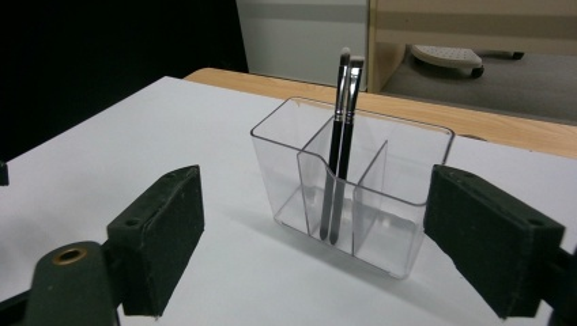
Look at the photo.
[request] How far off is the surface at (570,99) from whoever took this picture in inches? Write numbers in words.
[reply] Fifty-three inches
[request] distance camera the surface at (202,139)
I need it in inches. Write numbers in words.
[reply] Sixteen inches
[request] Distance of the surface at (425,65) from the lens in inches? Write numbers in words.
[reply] Seventy-one inches
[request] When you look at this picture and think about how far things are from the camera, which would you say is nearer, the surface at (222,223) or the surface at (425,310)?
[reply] The surface at (425,310)
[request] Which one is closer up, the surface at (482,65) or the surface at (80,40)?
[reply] The surface at (80,40)
